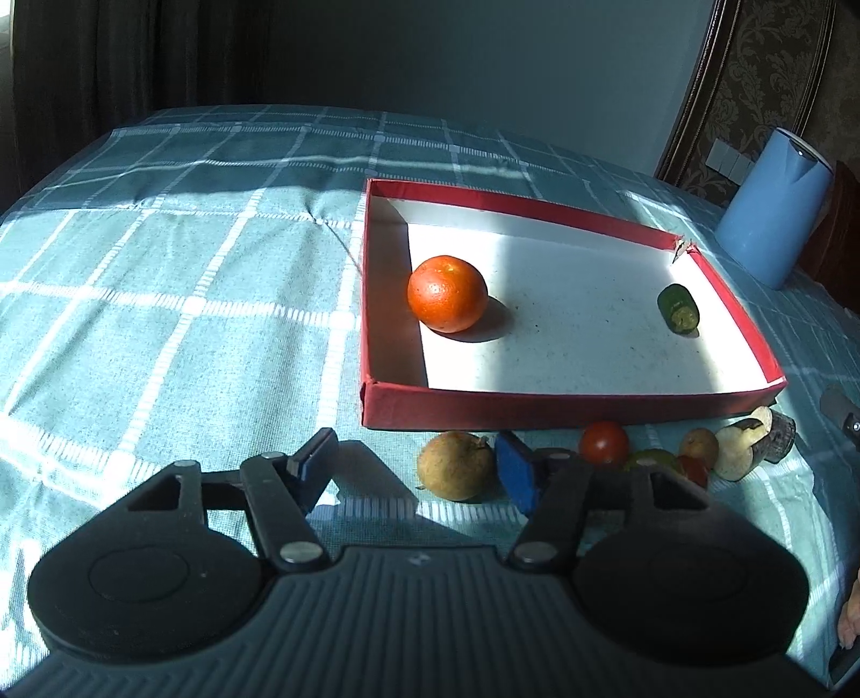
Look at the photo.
**If the brown fruit located at [455, 464] got shoved away from the blue jug, would it move to the right from the camera's view?
[A] yes
[B] no**
[B] no

**Suppose another picture is butted against this photo's left edge. Is the blue jug nearer that shared border than the opposite edge?
[A] no
[B] yes**
[A] no

**A laser rangefinder at the camera fires one pulse that strikes both the blue jug and the orange located at [446, 291]. Does the reflection off the blue jug come back later?
[A] yes
[B] no**
[A] yes

